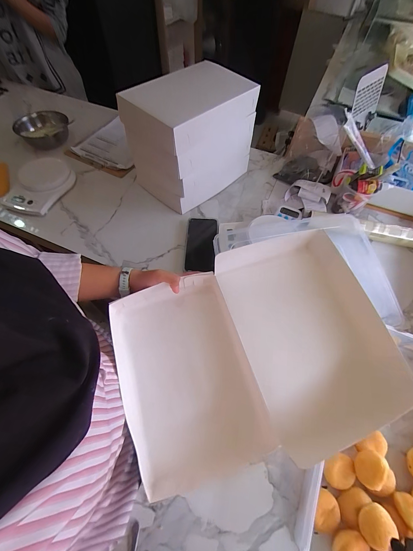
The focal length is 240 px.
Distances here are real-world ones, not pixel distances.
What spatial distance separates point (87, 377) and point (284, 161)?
75.2 cm

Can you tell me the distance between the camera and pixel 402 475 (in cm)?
37.3

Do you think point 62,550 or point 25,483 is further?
point 62,550

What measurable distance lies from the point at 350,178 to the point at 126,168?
0.61 m

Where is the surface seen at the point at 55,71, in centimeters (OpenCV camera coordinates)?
(-63.2, -85.5, 100.0)

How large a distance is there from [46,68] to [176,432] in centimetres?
136.9

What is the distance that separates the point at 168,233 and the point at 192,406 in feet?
1.28

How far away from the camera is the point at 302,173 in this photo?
0.67m

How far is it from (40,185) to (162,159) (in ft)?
1.22

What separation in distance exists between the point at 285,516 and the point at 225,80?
88.8 centimetres

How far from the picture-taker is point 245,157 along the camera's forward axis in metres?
0.68

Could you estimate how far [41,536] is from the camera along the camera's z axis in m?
0.15

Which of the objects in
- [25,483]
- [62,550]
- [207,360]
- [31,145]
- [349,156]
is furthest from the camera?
[31,145]

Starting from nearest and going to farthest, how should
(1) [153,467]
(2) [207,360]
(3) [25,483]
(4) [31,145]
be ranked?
(3) [25,483], (1) [153,467], (2) [207,360], (4) [31,145]

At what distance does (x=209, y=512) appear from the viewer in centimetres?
35.1

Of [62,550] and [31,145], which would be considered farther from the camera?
[31,145]

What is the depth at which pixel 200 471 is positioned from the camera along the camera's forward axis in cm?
35.0

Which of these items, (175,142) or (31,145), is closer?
(175,142)

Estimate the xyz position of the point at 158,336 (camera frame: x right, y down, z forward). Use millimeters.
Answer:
(-90, 115, 448)

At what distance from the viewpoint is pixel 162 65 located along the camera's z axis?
6.048ft

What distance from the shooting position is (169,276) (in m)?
0.40

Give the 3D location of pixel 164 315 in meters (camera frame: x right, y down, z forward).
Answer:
(-0.079, 0.076, 0.455)

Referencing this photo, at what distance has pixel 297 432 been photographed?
0.33 metres
